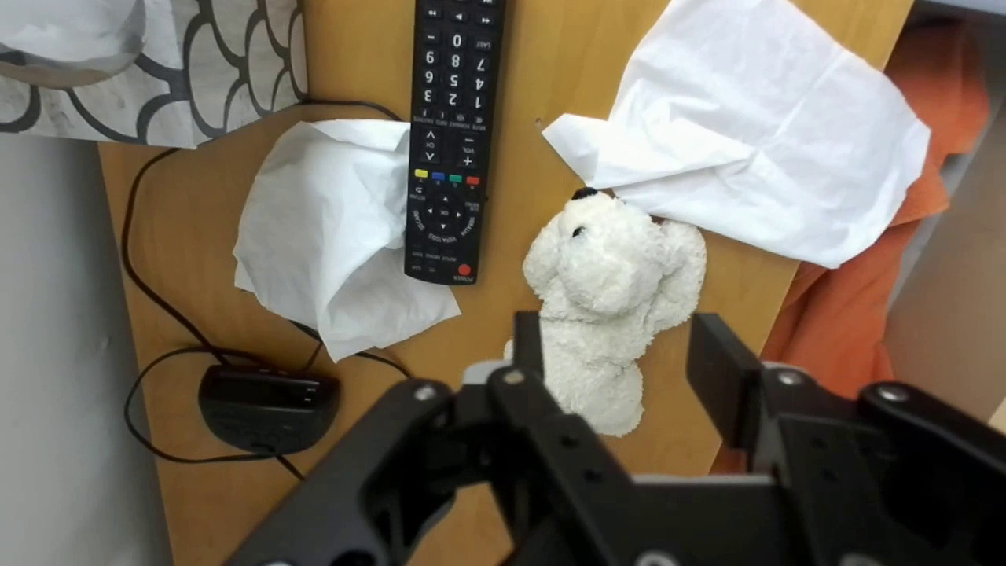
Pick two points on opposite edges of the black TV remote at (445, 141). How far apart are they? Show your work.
Actual span ≈ 5.0 cm
Endpoints: (410, 140), (492, 143)
Apparent span = sqrt((492 - 410)^2 + (143 - 140)^2) = 82 px
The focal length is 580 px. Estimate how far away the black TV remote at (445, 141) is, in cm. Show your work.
Depth = focal length * actual span / apparent span = 580 * 5.0 / 82 = 35.4 cm
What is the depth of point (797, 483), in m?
0.085
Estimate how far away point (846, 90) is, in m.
0.341
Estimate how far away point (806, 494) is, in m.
0.082
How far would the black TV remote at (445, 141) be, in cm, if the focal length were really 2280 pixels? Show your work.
Depth = focal length * actual span / apparent span = 2280 * 5.0 / 82 = 139.0 cm
